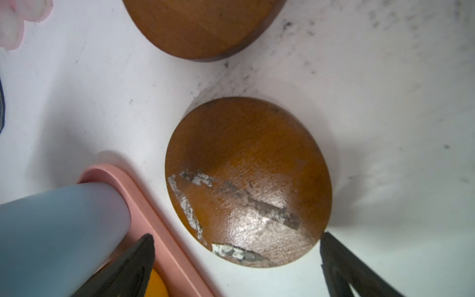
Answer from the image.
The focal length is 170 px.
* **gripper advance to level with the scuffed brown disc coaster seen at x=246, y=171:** 17 mm
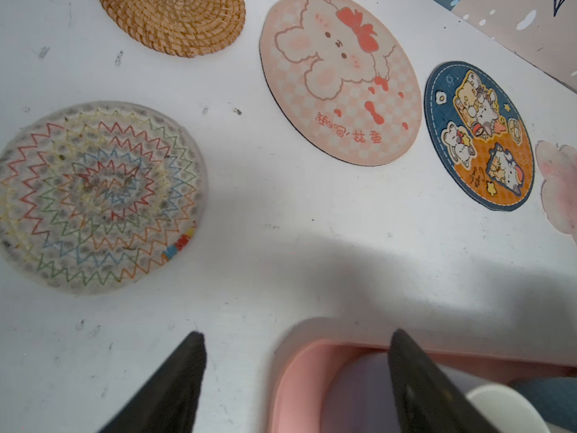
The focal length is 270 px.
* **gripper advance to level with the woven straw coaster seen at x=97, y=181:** 77 mm
